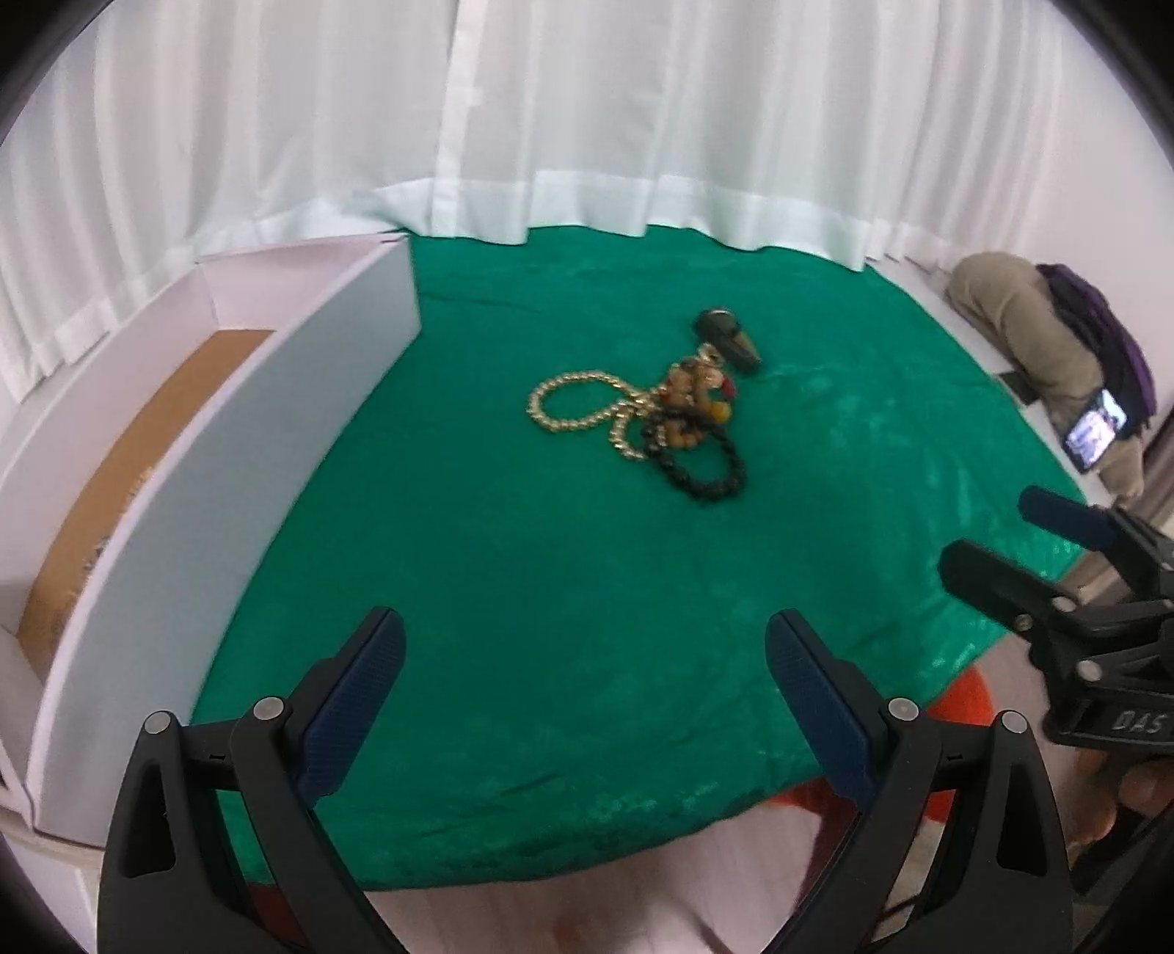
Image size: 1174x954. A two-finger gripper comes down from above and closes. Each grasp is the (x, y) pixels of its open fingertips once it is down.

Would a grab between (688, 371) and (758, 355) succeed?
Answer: No

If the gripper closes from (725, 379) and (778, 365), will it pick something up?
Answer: No

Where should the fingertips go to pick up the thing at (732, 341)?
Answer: [[696, 355], [762, 343]]

